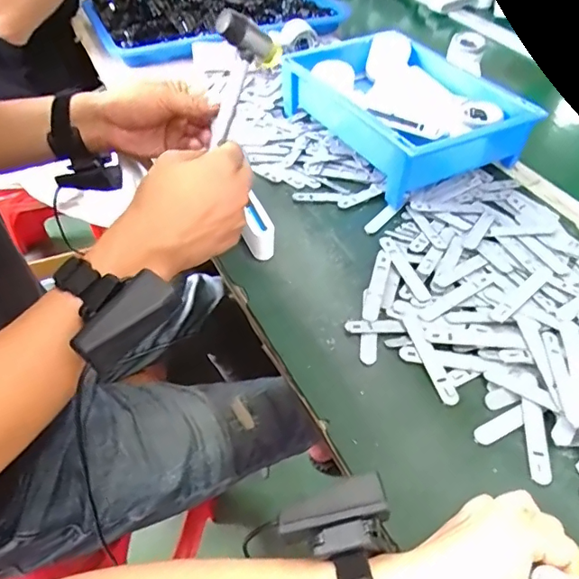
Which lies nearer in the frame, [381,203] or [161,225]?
[161,225]

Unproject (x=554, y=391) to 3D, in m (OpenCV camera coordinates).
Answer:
(0.221, 0.085, 0.421)

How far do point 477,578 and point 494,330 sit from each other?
235 millimetres

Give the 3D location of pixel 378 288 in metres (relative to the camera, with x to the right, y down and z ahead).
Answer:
(0.091, -0.001, 0.515)

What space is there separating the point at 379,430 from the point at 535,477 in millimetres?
121

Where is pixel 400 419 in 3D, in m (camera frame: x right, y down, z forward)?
(0.092, 0.108, 0.419)

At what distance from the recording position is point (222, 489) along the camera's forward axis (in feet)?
2.072

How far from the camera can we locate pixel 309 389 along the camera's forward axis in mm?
436

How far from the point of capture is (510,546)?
30.0 centimetres

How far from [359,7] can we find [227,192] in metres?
1.186

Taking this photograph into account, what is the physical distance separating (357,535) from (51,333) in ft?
0.753

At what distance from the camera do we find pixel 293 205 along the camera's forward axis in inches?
24.74

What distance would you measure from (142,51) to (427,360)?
77.7cm

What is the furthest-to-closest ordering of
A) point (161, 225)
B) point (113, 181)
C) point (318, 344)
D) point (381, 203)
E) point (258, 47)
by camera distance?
point (381, 203)
point (113, 181)
point (318, 344)
point (258, 47)
point (161, 225)

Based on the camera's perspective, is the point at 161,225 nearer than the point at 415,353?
Yes

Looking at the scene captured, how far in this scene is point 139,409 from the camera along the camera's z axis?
0.607m

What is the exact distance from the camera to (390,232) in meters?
0.587

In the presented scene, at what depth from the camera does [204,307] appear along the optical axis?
83.3 cm

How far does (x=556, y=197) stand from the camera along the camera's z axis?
2.120ft

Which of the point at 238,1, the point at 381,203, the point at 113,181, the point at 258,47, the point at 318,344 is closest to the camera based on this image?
the point at 258,47

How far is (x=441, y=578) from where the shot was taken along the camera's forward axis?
29.5 cm

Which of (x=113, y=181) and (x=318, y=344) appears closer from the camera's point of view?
(x=318, y=344)

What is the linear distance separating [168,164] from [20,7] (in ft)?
2.162
